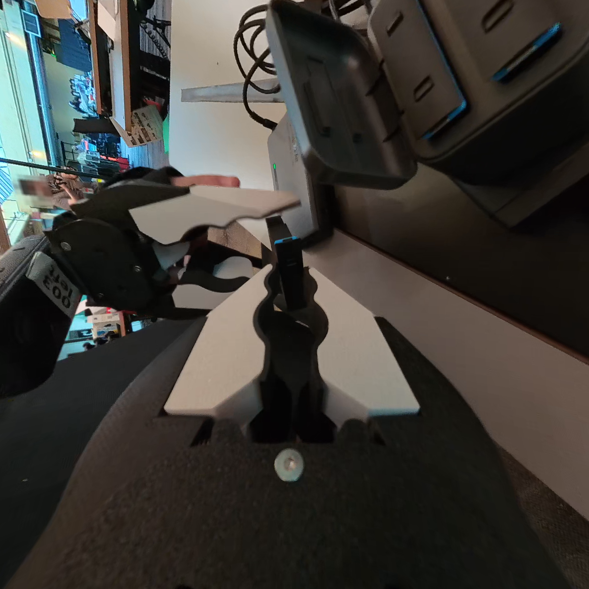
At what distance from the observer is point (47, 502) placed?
0.214m

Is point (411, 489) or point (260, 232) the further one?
point (260, 232)

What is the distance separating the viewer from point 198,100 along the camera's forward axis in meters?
0.495

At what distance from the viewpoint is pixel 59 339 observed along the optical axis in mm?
139

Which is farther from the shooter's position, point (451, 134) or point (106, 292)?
point (106, 292)

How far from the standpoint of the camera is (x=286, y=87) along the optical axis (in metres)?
0.086

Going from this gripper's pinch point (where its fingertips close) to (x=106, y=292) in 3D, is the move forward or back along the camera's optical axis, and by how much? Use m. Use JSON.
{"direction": "forward", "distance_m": 0.028}

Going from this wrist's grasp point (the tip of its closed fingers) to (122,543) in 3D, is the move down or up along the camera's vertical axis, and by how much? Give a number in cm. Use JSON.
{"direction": "down", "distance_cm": 5.6}

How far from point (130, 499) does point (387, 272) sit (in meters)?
0.184

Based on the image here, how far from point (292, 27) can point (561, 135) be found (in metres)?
0.108

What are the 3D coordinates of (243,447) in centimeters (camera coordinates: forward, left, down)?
(5.2, 1.1, 3.2)

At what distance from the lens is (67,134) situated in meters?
4.761

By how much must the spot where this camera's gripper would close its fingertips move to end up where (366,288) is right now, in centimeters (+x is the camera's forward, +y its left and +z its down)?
(5.3, -6.1, 1.0)

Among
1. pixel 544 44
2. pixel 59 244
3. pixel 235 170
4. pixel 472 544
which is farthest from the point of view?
pixel 235 170

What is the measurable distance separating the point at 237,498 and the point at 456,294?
0.525 feet

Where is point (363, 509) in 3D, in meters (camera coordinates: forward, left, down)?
(0.044, -0.012, 0.038)

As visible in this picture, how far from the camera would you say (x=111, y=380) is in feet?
1.228

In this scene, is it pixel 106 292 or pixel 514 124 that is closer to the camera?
pixel 514 124

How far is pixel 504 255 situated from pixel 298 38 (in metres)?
0.142

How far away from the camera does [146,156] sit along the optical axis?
4.572 m

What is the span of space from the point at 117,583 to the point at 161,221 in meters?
0.156

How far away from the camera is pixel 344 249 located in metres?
0.222

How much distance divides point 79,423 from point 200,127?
0.541 m

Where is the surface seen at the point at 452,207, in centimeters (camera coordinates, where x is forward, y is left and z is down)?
(15.0, -9.6, -5.3)

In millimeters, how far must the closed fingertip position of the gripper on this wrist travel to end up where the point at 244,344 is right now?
78

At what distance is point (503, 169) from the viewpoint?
0.333 ft

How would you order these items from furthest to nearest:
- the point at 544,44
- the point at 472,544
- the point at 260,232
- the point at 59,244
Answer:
the point at 260,232, the point at 59,244, the point at 544,44, the point at 472,544
